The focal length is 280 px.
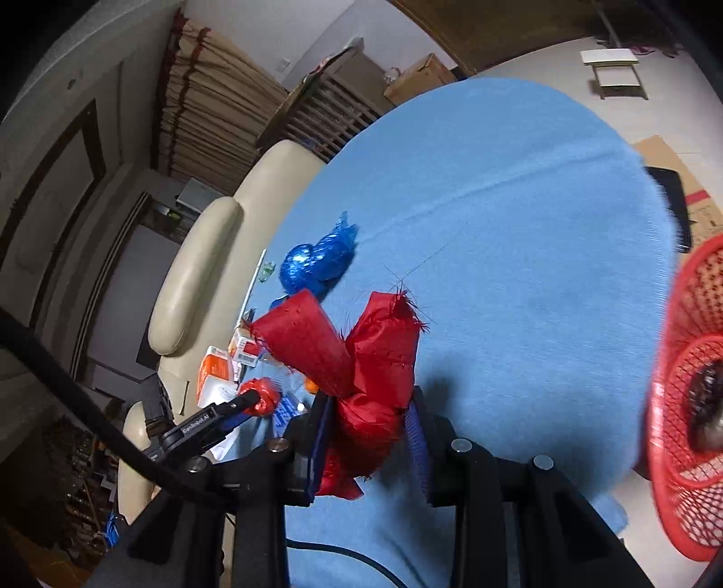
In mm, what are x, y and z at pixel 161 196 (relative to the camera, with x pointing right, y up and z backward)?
(-3236, 1931, -3207)

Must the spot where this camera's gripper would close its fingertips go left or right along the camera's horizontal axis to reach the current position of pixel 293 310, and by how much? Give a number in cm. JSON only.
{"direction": "left", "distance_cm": 2.4}

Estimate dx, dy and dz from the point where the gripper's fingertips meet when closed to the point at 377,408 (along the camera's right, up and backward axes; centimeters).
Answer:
(0.3, 0.3, 2.7)

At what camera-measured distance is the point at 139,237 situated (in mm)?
3057

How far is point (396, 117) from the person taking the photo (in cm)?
45.4

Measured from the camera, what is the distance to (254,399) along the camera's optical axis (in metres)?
0.301

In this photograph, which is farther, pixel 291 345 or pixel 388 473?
pixel 388 473

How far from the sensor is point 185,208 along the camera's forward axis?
341.8 centimetres

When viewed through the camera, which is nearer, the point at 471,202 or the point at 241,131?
the point at 471,202

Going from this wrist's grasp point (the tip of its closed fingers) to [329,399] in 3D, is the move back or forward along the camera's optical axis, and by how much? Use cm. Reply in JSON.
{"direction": "back", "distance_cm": 2.6}

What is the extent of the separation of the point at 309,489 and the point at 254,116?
11.113 feet

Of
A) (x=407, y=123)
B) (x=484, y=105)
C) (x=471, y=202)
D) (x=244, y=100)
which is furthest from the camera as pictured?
(x=244, y=100)

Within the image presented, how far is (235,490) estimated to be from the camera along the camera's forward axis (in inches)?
2.47

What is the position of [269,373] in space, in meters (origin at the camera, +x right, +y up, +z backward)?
(-0.145, -0.082, -0.397)

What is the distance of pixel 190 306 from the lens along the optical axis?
2.132 feet

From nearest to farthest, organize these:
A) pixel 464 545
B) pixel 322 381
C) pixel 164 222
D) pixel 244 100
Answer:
pixel 464 545 → pixel 322 381 → pixel 244 100 → pixel 164 222

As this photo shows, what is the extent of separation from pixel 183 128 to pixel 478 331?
4.043m

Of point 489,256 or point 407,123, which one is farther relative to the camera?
point 407,123

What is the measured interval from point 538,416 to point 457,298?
0.335 feet

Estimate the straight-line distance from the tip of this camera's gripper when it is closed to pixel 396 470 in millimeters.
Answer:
83

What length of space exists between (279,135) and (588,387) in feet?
8.282

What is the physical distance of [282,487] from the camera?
0.064m

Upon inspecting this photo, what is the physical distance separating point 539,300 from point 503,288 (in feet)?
0.091

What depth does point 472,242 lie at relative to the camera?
20.0cm

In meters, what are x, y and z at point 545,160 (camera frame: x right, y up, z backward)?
(0.147, 0.130, -0.166)

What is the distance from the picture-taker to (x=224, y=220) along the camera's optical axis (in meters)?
0.709

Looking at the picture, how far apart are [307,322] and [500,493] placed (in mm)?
75
